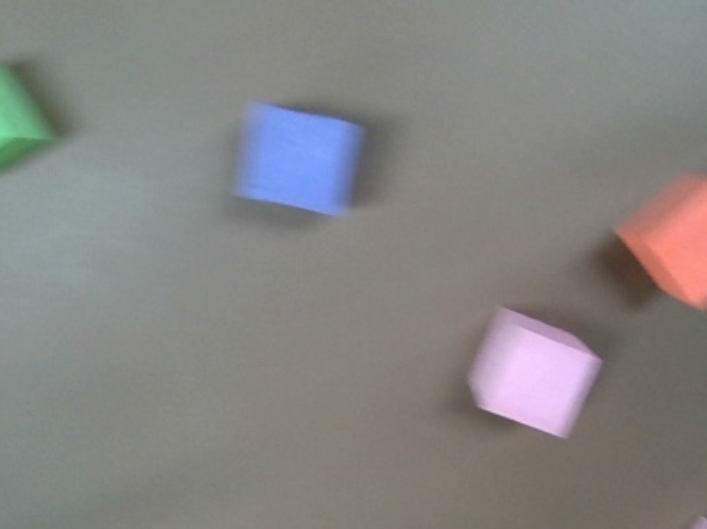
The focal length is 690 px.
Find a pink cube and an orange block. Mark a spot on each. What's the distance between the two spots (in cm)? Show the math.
Pink cube: at (533, 372), depth: about 47.0 cm
Orange block: at (693, 238), depth: about 44.9 cm
Offset in the image plane: about 13.6 cm
Depth offset = 47.0 - 44.9 = 2.1 cm
Straight-line distance = sqrt(offset in the image plane^2 + depth offset^2) = sqrt(13.6^2 + 2.1^2) = 13.8 cm
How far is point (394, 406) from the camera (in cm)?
53.5
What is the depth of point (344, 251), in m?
0.506
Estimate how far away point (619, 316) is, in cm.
52.2
